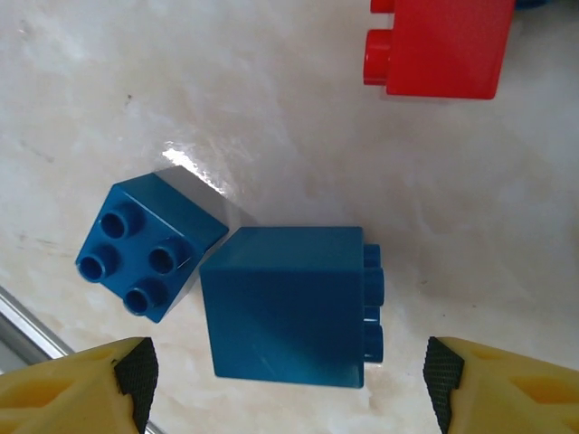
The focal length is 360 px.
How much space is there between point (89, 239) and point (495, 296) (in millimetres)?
120

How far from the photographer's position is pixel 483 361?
7.5 cm

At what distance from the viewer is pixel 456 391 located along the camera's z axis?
7.8 cm

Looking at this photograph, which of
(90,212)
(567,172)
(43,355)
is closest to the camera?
(567,172)

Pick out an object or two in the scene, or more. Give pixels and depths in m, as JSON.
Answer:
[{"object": "stud-up blue lego", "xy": [149, 249], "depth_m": 0.098}, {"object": "table", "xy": [271, 108], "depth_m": 0.101}]

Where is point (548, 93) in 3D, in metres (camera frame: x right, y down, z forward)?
(0.064, -0.031, 0.087)

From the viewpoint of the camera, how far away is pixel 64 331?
0.464 ft

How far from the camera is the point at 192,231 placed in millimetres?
100

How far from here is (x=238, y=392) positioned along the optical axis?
133mm

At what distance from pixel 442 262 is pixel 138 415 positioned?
9.0 centimetres

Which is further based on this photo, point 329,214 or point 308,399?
point 308,399

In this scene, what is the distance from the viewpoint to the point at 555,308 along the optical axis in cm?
10.2

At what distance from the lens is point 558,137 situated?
3.51 inches

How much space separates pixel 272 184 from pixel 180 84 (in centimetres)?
4.0

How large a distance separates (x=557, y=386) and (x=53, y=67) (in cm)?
15.4

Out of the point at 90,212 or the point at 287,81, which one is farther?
the point at 90,212

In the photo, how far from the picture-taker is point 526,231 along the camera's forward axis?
9.7cm

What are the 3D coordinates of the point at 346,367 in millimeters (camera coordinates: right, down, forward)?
(13, 35, 84)
